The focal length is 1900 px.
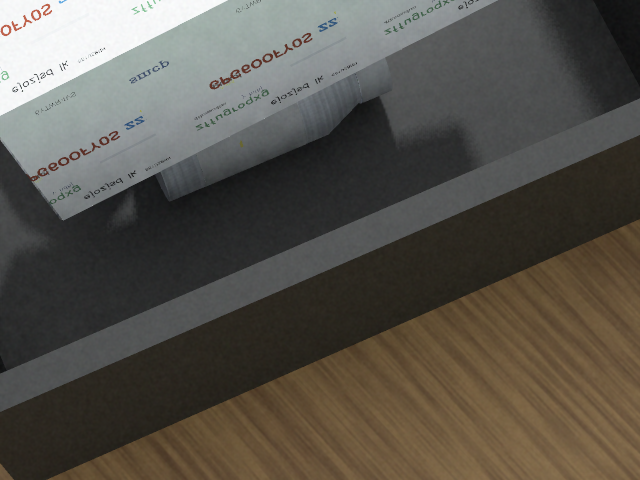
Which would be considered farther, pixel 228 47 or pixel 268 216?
pixel 268 216

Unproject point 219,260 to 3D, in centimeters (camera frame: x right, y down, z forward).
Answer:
(-3.9, 0.8, 74.7)

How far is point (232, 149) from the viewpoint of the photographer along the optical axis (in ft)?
2.38

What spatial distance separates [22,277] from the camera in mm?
744

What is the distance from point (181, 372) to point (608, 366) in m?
0.18

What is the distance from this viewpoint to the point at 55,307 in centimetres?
74.1

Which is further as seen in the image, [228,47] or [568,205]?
[568,205]

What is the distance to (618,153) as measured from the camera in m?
0.65

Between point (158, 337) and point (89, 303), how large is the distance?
0.13 m

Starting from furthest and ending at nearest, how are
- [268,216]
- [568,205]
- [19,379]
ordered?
[268,216], [568,205], [19,379]

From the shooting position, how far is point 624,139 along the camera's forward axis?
638mm

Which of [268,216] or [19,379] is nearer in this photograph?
[19,379]

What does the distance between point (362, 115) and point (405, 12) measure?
0.353 feet

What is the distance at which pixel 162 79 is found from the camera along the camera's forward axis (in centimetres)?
63.9

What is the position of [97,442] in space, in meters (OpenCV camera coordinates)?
(-0.082, 0.075, 0.704)

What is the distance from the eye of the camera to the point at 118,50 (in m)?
0.62

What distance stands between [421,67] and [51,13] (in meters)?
0.19

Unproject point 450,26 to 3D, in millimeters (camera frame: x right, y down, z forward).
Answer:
(53, -87, 777)

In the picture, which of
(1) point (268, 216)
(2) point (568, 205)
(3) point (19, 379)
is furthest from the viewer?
(1) point (268, 216)

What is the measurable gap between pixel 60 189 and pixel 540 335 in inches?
7.89

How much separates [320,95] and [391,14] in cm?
7.4

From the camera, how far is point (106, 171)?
2.186 ft

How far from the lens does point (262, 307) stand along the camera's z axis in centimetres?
63.1
